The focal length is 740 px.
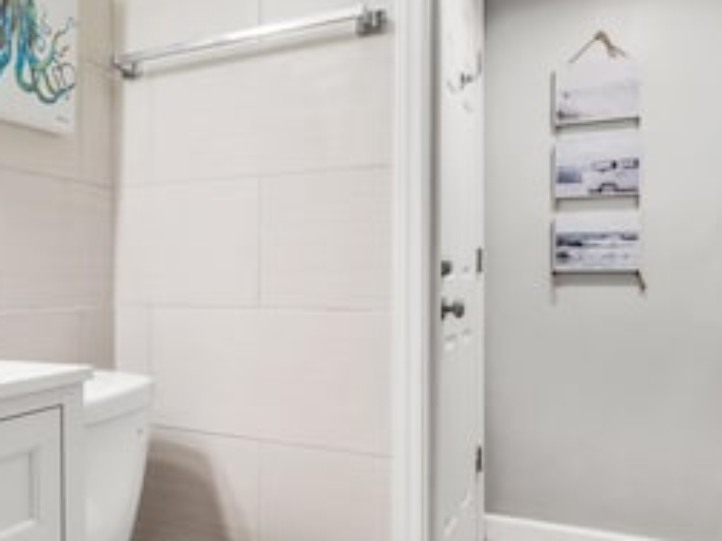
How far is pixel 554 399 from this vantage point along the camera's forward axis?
3.01m

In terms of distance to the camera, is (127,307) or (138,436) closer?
(138,436)

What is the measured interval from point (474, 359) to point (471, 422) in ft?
0.71

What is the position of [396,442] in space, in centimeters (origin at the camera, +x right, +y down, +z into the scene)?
(5, 36, 160)

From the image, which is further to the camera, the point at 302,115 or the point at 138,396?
the point at 302,115

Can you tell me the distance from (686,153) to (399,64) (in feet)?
5.33

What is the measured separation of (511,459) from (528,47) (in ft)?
5.11

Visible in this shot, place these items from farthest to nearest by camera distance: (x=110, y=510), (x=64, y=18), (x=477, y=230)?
(x=477, y=230) > (x=64, y=18) > (x=110, y=510)

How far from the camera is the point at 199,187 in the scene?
176 centimetres

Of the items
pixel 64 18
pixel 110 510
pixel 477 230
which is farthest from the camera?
pixel 477 230

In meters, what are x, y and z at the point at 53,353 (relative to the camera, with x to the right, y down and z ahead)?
(-0.72, 0.20, 1.60)

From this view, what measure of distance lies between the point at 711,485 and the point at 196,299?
1.97 m

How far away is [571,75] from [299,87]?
62.6 inches

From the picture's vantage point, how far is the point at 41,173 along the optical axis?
61.3 inches

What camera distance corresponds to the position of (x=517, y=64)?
3.03m

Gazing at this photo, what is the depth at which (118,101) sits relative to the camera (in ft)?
6.02

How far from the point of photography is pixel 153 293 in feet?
5.87

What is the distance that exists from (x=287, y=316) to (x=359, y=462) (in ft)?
1.15

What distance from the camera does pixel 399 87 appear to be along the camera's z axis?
160cm

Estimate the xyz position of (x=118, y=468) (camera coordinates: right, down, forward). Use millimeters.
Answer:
(-467, 381, 1345)

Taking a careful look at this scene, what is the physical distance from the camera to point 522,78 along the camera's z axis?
9.92 ft

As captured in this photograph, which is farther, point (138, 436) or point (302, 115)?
point (302, 115)

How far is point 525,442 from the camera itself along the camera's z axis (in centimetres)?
303
